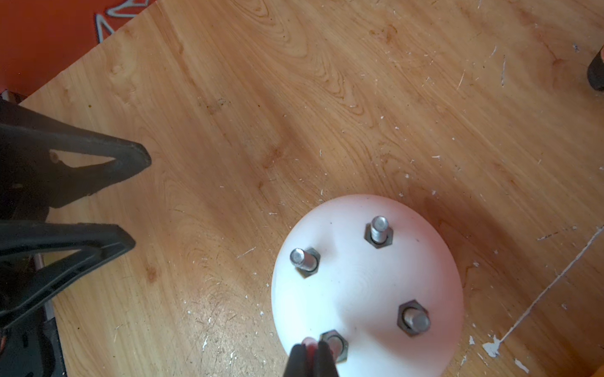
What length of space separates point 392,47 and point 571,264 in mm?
248

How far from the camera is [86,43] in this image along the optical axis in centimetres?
47.6

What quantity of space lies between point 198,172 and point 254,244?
106 millimetres

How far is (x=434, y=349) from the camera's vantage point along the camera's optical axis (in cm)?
12.7

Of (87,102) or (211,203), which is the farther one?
(87,102)

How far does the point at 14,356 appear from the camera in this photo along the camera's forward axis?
0.30 m

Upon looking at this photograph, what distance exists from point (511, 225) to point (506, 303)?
59 mm

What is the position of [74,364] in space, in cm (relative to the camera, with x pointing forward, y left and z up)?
(28.7, 22.7, -16.4)

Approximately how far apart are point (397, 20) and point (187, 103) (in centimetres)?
26.4

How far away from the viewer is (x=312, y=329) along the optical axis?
0.445 feet

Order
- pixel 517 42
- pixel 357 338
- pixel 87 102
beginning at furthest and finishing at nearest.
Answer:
pixel 87 102 → pixel 517 42 → pixel 357 338

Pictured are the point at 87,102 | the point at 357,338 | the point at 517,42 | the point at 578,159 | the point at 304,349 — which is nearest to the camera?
the point at 304,349

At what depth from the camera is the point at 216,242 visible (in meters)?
0.29

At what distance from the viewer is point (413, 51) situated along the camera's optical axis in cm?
30.4

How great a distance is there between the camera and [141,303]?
290 millimetres

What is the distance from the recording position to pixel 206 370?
10.01 inches

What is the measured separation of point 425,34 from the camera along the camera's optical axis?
0.31 metres

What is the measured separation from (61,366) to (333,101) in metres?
0.38

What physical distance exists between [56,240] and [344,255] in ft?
0.45

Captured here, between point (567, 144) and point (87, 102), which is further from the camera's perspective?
point (87, 102)

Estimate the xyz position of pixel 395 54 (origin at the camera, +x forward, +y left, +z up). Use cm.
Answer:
(30.8, -10.2, 13.5)

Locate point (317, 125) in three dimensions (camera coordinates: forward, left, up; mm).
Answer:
(304, -17, 62)

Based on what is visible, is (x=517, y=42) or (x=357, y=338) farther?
(x=517, y=42)
